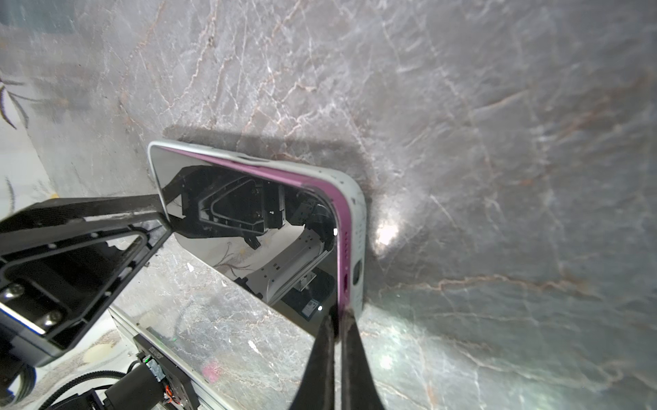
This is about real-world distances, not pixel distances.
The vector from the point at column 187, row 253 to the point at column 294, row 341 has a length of 12 centimeters.
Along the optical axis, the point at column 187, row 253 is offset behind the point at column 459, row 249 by 12 centimeters.
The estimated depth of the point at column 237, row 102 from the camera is 11 centimeters.
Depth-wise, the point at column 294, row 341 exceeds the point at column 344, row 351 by 7 centimeters.
